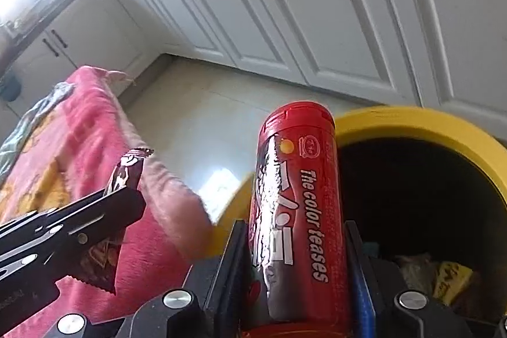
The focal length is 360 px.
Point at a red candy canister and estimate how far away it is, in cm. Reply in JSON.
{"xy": [301, 228], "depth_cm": 10.2}
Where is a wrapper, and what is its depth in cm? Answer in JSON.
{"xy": [127, 173], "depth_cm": 17.2}
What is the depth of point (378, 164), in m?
0.343
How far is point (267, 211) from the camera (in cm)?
10.9
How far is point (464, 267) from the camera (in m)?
0.348
